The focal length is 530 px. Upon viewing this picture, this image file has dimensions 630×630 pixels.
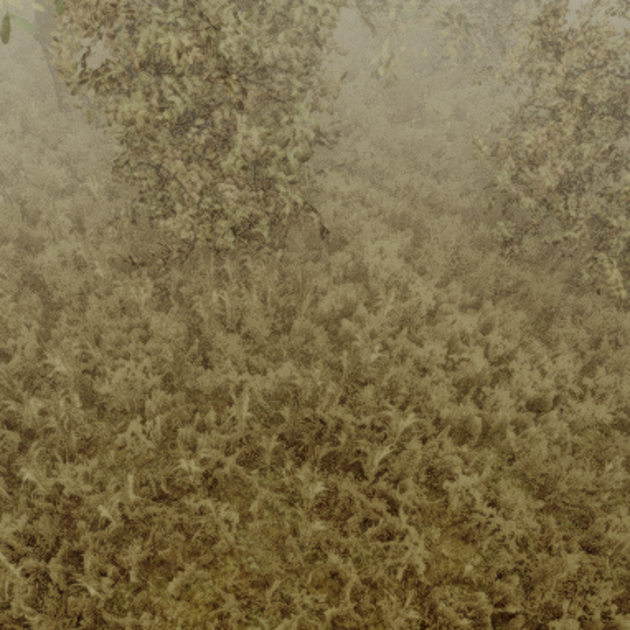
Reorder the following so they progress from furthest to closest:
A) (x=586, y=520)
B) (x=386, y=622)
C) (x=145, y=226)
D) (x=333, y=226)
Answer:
(x=333, y=226)
(x=145, y=226)
(x=586, y=520)
(x=386, y=622)

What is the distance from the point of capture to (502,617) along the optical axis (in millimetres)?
4720

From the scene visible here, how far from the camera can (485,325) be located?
714 centimetres

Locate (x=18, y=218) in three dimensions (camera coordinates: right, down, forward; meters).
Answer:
(-4.05, -1.28, 7.25)

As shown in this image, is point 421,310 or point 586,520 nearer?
point 586,520

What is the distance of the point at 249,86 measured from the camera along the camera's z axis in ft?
20.1

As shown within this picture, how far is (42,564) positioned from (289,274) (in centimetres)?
448

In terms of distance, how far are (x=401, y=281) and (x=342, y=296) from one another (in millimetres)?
945

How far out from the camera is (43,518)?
4.52 metres

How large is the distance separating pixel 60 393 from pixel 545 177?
612 centimetres

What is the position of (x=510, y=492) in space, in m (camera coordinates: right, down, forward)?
(1.93, 1.78, 5.14)

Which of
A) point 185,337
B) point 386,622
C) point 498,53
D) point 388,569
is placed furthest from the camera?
point 498,53

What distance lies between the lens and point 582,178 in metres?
7.39

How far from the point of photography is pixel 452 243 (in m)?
7.65

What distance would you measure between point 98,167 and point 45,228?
4.71 feet

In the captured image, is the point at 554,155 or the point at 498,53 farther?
the point at 498,53

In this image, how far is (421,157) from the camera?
9.15 m

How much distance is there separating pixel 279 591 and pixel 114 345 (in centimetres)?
351

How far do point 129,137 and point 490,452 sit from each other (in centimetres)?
524

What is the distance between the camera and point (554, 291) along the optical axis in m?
7.36

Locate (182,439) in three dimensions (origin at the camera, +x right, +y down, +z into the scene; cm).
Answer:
(-145, 138, 557)

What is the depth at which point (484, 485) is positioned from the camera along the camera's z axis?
5172 millimetres

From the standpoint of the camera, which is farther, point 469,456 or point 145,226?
point 145,226
